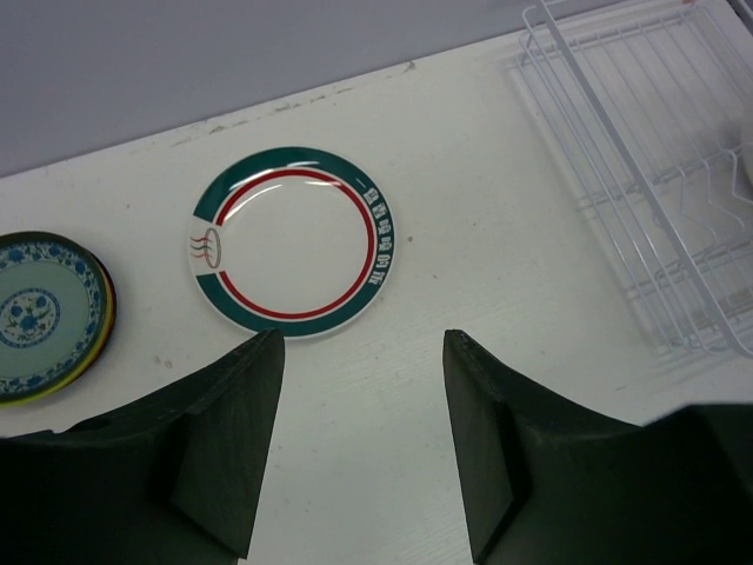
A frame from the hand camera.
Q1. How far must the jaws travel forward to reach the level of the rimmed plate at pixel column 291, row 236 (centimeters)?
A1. 25.2 cm

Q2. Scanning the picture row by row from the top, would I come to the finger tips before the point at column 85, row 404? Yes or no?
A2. yes

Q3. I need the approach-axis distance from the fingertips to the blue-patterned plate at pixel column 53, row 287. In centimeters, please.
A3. 17.7 cm

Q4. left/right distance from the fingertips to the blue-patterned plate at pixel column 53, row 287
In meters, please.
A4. left by 0.287 m

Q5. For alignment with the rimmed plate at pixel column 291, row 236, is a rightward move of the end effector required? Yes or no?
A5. no

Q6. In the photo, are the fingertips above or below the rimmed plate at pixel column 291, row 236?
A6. below

